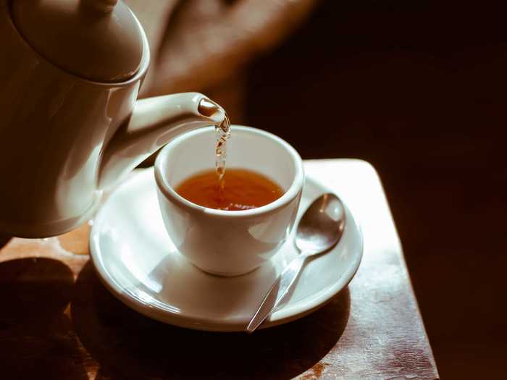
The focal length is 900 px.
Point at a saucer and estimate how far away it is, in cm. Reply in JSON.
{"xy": [192, 288], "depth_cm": 47.1}
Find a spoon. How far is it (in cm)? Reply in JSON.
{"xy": [309, 244], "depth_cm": 50.3}
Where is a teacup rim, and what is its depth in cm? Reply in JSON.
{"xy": [227, 213], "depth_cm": 44.5}
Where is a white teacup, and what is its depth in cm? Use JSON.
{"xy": [221, 226], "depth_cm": 44.6}
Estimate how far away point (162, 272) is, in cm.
48.1
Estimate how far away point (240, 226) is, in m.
0.45
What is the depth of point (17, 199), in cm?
45.4
